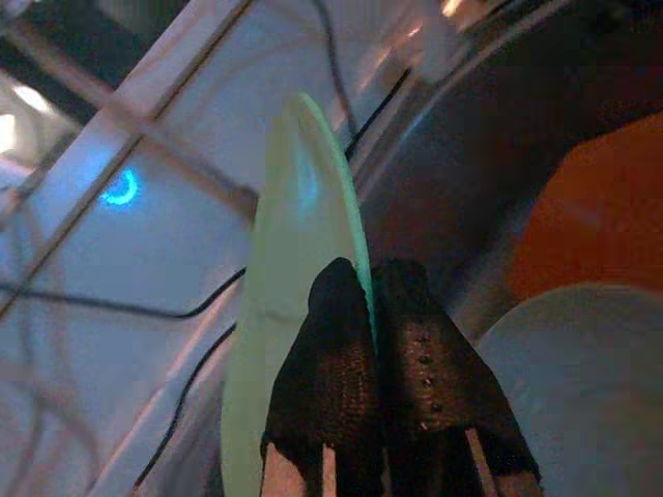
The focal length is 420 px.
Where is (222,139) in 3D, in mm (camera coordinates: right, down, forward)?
(-119, -118, 444)

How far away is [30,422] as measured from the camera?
38.3 centimetres

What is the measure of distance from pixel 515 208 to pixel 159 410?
419mm

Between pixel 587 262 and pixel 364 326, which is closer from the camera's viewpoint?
pixel 364 326

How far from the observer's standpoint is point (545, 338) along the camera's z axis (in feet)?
0.943

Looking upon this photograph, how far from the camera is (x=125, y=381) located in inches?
16.46

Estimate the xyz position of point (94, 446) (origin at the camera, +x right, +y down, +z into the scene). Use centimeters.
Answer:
(-23.6, 19.4, 41.1)

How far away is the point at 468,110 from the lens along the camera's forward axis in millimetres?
398

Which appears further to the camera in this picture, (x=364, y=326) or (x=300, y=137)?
(x=300, y=137)

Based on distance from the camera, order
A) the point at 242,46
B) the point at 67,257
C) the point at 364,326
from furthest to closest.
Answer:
1. the point at 242,46
2. the point at 67,257
3. the point at 364,326

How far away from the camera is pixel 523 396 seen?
0.975 ft

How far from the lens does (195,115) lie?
429 millimetres

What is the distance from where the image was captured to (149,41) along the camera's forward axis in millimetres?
395

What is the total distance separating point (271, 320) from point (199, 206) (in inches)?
10.72

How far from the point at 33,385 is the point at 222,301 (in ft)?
0.598

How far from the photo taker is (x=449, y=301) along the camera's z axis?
0.424 metres

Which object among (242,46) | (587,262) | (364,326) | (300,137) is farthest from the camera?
(242,46)

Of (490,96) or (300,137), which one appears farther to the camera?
(490,96)

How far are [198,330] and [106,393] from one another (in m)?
0.104

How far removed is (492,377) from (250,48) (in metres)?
0.467

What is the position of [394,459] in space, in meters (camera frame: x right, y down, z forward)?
(0.009, 0.031, 0.062)

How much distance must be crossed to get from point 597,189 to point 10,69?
1.621 ft

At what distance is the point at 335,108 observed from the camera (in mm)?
492
